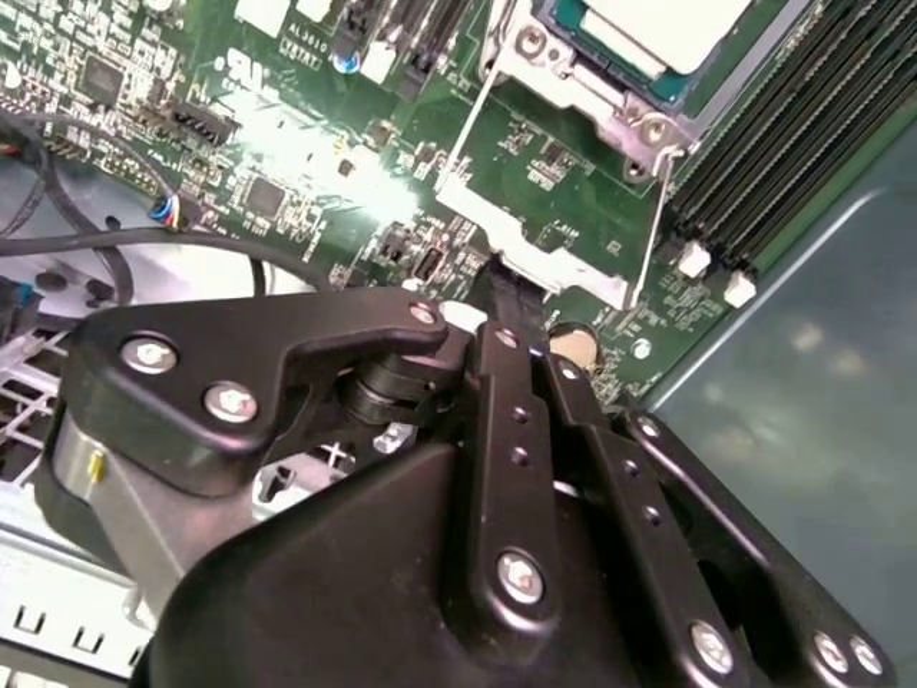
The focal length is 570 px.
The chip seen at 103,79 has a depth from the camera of 18cm.
